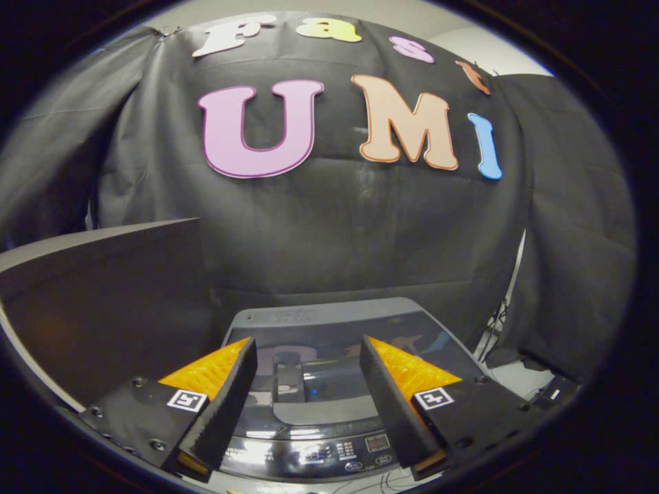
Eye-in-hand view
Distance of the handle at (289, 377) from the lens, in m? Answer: 0.251m
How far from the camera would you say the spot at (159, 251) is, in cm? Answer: 17.3cm
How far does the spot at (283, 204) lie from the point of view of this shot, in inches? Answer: 17.0in
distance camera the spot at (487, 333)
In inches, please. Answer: 27.0in
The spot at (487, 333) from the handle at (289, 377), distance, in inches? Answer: 33.5in
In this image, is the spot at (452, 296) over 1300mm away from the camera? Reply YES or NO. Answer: NO
